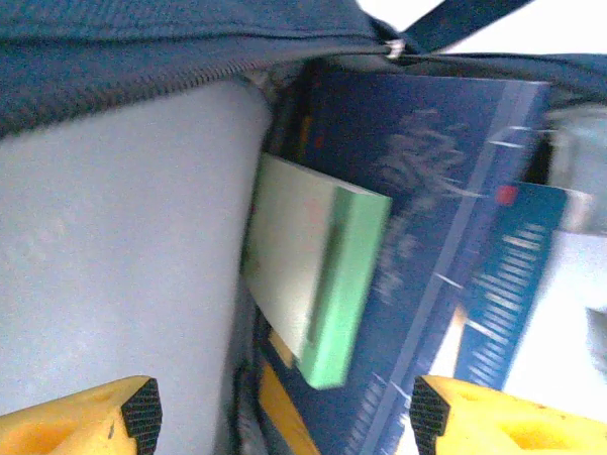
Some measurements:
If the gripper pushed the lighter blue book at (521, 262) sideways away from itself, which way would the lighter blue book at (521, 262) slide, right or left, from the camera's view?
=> right
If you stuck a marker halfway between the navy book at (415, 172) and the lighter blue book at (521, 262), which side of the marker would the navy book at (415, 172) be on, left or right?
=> left
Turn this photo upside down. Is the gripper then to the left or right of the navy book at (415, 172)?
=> right
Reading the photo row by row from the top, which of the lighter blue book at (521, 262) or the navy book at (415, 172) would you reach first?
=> the navy book
